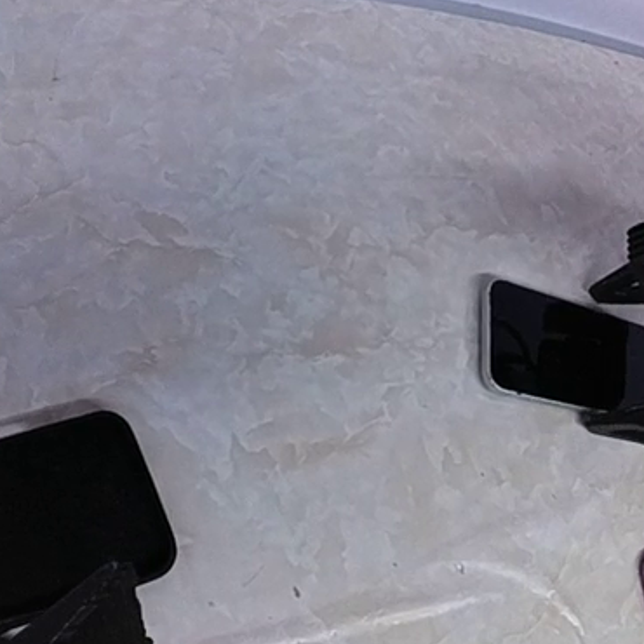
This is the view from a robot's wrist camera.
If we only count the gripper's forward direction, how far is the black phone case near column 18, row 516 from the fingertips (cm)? about 8.9 centimeters
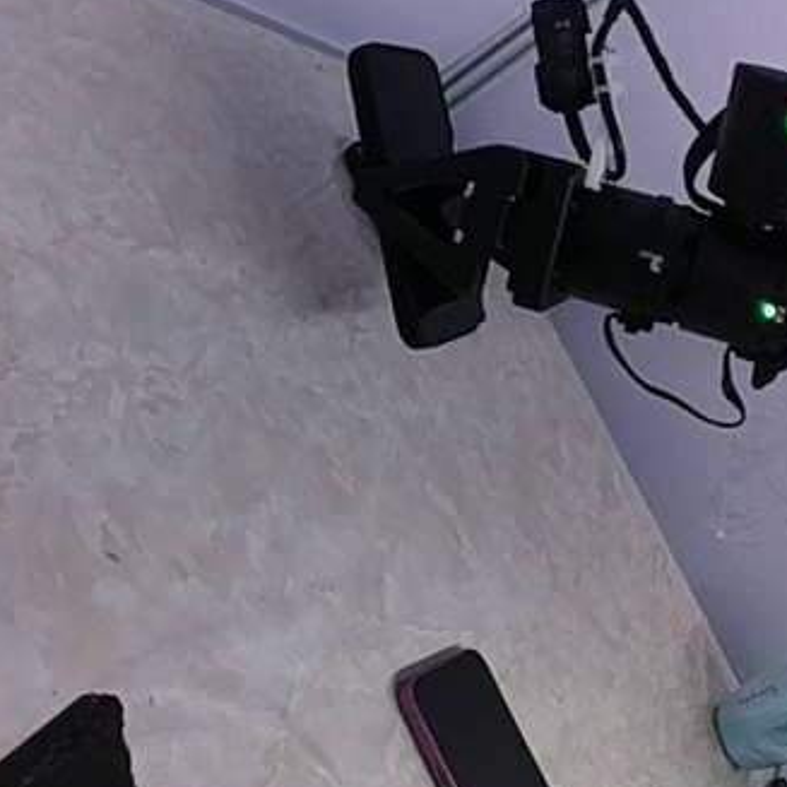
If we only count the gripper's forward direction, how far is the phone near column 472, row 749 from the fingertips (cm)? about 17.4 centimeters
